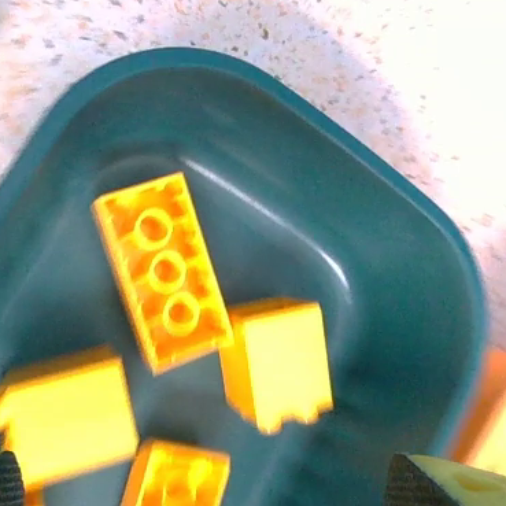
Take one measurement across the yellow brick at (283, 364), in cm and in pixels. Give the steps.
Physical size ≈ 4.1 cm
Endpoints: (223, 372), (327, 359)
Size in pixels = √((327 - 223)² + (372 - 359)²) = 105 px
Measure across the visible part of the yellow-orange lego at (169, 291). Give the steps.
Physical size ≈ 6.4 cm
Endpoints: (136, 185), (191, 358)
Size in pixels = √((191 - 136)² + (358 - 185)²) = 182 px
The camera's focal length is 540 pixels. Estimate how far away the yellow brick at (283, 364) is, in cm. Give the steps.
Distance from the camera = focal length × physical size / size in pixels = 540 × 4.1 / 105 = 21.1 cm
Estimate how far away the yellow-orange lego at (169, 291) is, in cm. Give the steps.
Distance from the camera = focal length × physical size / size in pixels = 540 × 6.4 / 182 = 19.0 cm
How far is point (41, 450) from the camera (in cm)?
17.1
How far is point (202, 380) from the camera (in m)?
0.219
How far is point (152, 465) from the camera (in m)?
0.191
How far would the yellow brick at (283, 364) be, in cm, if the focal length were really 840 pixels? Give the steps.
Distance from the camera = focal length × physical size / size in pixels = 840 × 4.1 / 105 = 32.8 cm
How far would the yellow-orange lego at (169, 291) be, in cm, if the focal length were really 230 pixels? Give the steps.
Distance from the camera = focal length × physical size / size in pixels = 230 × 6.4 / 182 = 8.1 cm
